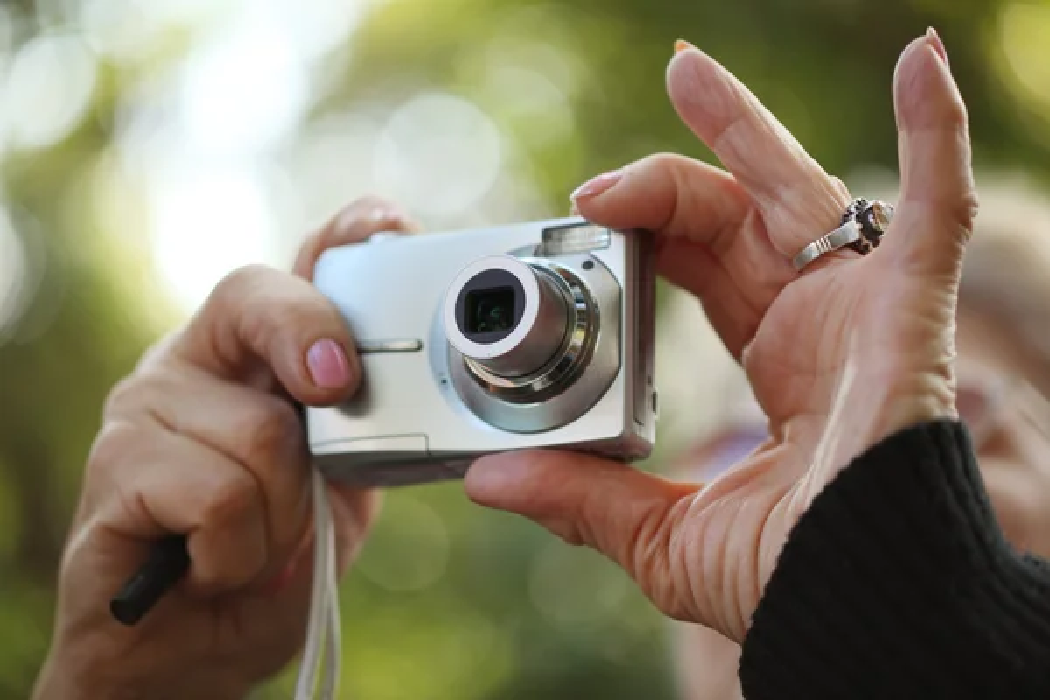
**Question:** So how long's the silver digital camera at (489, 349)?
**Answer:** about 9.2 cm

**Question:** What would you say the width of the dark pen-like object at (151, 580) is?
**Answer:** about 0.9 cm

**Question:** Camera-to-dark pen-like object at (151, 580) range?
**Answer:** about 46.7 cm

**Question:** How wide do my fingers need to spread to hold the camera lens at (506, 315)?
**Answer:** about 3.0 cm

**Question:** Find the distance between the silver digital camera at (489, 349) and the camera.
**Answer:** about 41.3 cm

